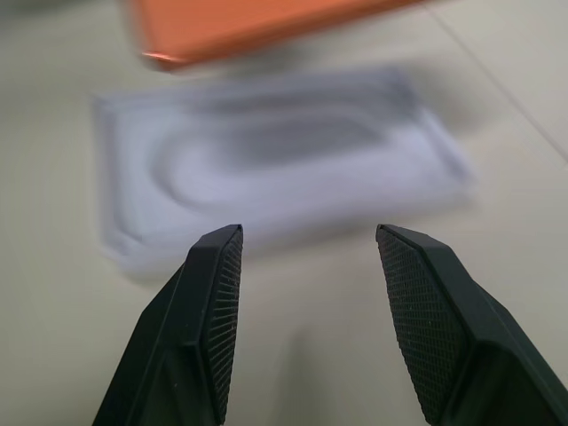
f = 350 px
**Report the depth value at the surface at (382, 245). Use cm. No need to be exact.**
About 10 centimetres

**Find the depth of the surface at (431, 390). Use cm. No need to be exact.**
About 7 centimetres

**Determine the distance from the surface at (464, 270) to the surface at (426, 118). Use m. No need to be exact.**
About 0.20 metres

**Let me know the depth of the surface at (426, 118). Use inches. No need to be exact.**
About 9 inches

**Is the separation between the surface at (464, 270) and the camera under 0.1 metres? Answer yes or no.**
Yes

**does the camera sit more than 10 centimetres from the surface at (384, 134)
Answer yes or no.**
Yes

